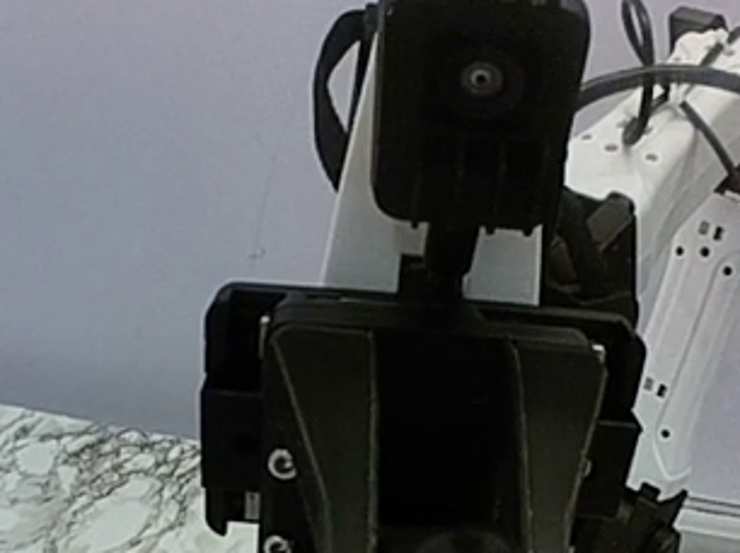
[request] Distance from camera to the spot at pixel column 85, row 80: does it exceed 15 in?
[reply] yes
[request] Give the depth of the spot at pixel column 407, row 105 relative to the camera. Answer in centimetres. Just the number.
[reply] 14.5
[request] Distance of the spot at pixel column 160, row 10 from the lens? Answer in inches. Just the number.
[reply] 26.8
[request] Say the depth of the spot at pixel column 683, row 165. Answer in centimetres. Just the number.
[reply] 35.0
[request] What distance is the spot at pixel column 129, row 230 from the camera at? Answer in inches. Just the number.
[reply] 29.6
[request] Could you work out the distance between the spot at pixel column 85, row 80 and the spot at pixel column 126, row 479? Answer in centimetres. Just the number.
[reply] 36.6
